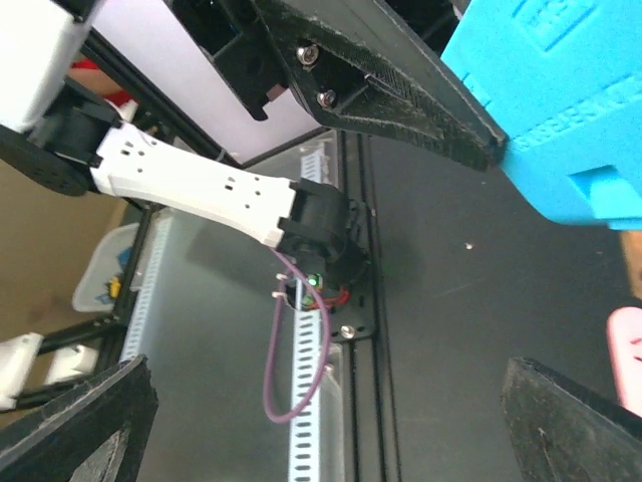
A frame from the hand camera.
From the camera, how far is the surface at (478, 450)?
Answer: 35.4 cm
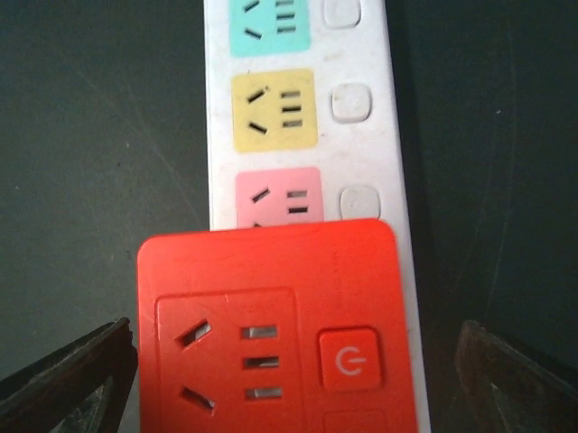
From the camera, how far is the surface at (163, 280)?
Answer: 7.9 cm
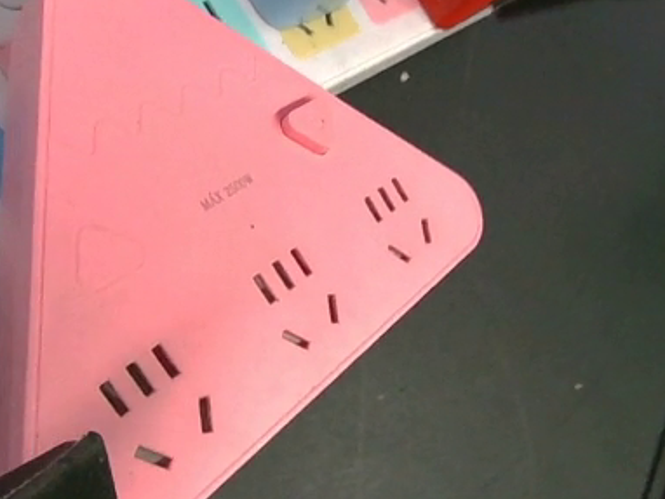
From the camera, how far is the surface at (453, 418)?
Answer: 26.3 cm
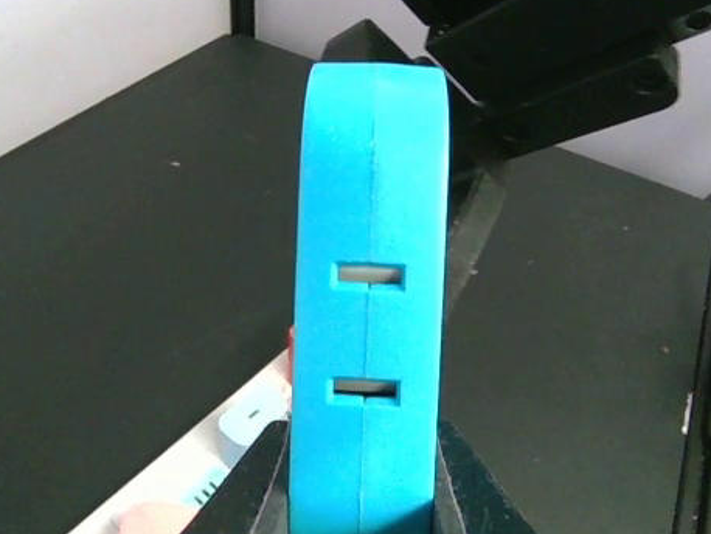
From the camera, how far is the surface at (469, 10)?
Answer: 16.2 cm
